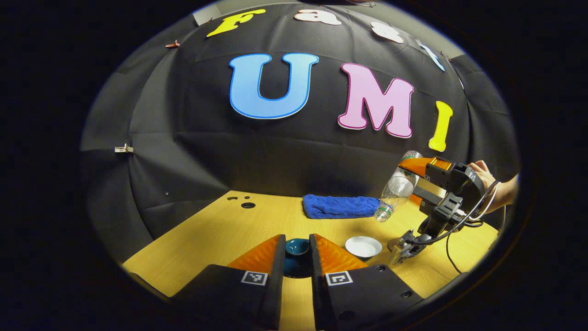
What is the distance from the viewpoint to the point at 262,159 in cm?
56.1

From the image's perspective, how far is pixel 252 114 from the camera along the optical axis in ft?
1.497

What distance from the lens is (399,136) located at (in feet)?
1.591

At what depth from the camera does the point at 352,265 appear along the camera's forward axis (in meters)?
0.078

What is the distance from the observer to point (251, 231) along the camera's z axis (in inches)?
14.23

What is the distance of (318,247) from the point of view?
0.363 ft

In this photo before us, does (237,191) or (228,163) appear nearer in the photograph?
(228,163)

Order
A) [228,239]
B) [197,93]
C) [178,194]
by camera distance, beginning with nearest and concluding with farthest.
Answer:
[228,239]
[197,93]
[178,194]

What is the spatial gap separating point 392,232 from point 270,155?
1.728 ft

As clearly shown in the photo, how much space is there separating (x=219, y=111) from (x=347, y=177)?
58.2 centimetres

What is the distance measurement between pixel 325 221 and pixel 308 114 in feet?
1.377

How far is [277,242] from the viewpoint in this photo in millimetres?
121

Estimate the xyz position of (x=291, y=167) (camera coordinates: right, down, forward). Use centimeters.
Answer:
(-0.9, -0.8, 57.2)

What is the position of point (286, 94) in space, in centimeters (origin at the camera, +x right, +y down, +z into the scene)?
(-2.7, -29.7, 45.0)

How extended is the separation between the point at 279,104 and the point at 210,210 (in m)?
0.483

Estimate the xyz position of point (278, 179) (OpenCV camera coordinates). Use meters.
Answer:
(-0.065, 0.050, 0.604)

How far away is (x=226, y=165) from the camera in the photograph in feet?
1.871

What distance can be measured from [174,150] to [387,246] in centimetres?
85.8

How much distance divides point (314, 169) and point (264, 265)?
50.2 centimetres

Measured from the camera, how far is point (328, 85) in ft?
1.462

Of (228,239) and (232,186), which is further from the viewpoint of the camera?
(232,186)

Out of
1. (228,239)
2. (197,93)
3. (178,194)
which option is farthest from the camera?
(178,194)

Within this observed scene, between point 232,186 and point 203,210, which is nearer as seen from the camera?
point 203,210
